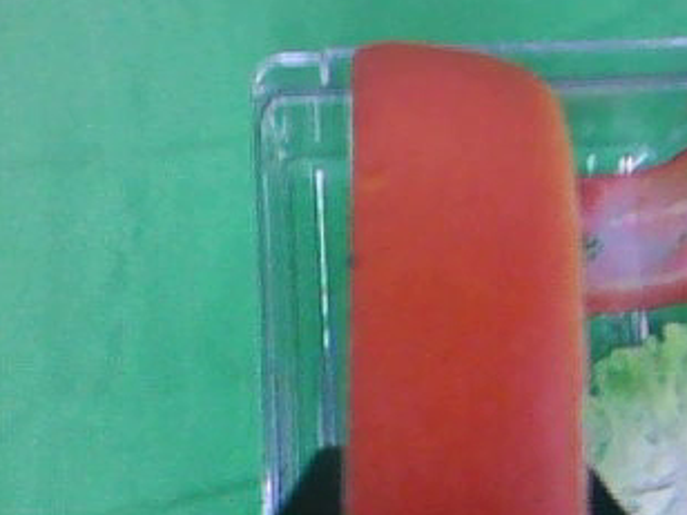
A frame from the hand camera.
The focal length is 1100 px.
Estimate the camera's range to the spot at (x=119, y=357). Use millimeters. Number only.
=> 334
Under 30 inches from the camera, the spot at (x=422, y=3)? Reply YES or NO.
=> YES
